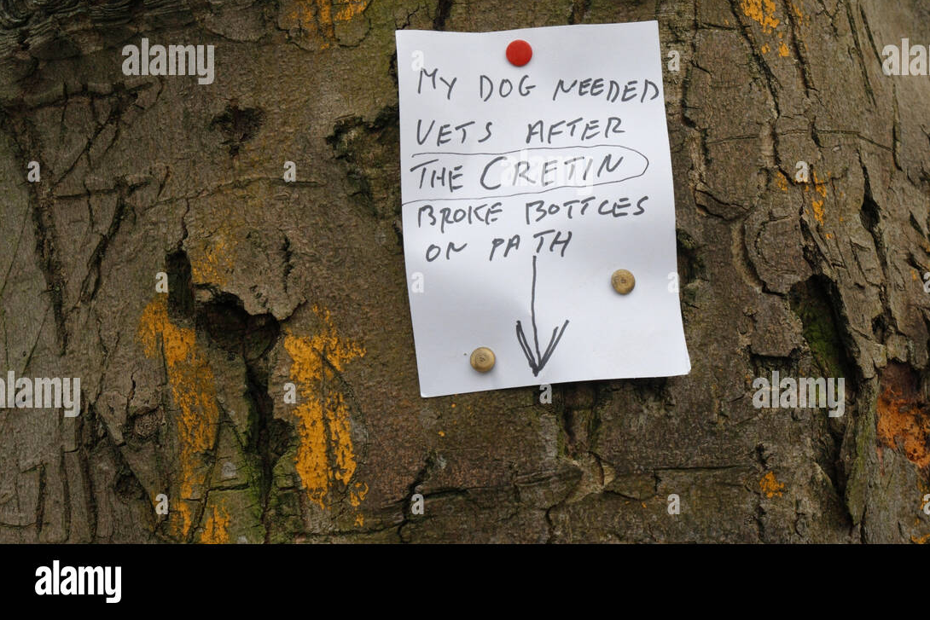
[request] Compute the norm of the vector from point (741, 433) to the white paper note at (539, 207).
[A] 122mm
[B] 67mm
[reply] A
[request] What distance separates point (496, 180) from point (351, 149)?
[A] 29mm
[B] 14mm
[C] 61mm
[D] 7mm
[reply] C
[request] The white paper note at (539, 207) is how far from the camera?
[A] 311mm
[B] 469mm
[reply] B
[request] What's the depth of point (351, 149) in this frame?
[A] 95mm
[B] 455mm
[C] 208mm
[D] 44mm
[reply] B
[request] What's the camera depth reading for point (247, 420)?
[A] 242mm
[B] 449mm
[reply] B
[request] How far does the camera sit from point (496, 180)?
[A] 219mm
[B] 469mm
[C] 103mm
[D] 48mm
[reply] B
[request] Is point (741, 433) at less than 200mm from the camera?
[A] No
[B] Yes
[reply] A
